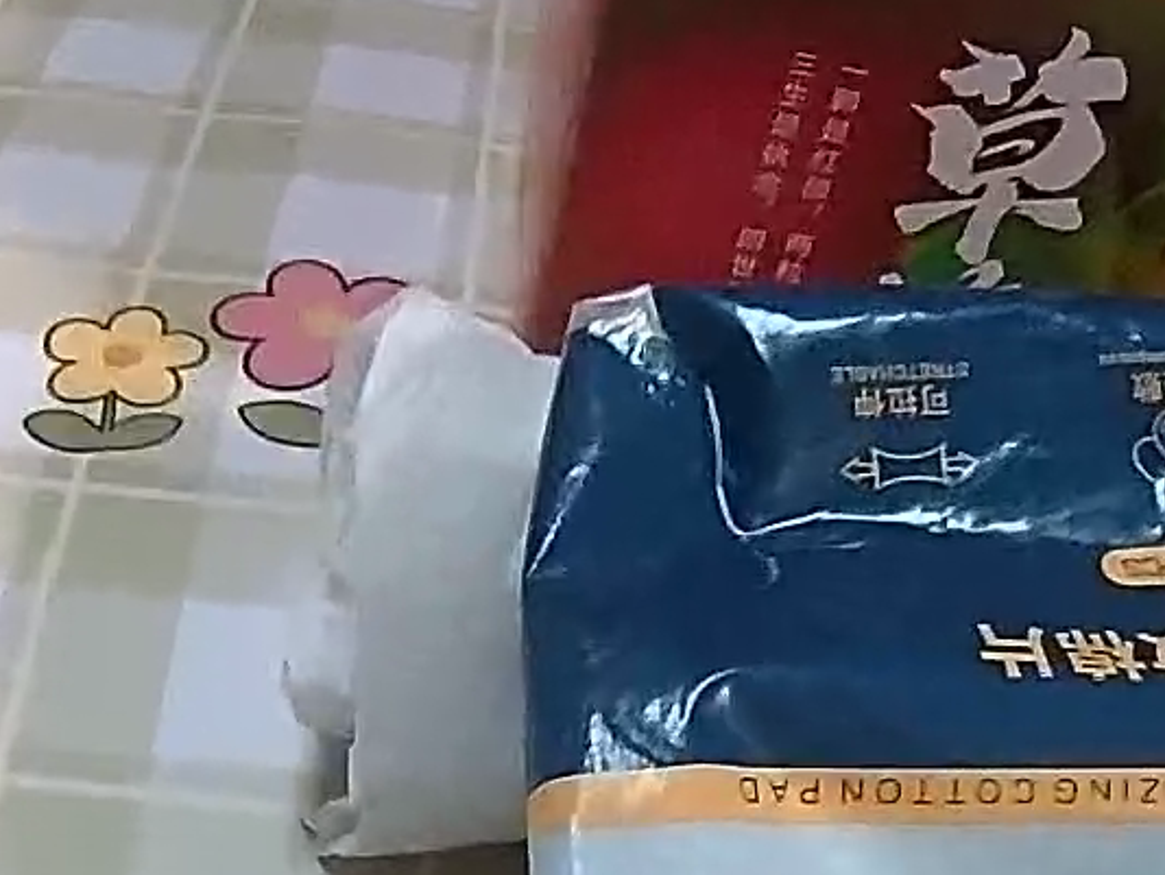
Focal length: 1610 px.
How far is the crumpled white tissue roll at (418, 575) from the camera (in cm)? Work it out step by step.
Real span ≈ 6.9 cm
Edge pixels: (398, 856), (438, 297)
Span in the image = √((438 - 398)² + (856 - 297)²) = 560 px
Distance from the camera = focal length · real span / span in the image = 1610 · 6.9 / 560 = 19.8 cm
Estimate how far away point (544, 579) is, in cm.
15.0
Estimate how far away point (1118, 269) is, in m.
0.24
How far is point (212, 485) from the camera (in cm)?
25.2
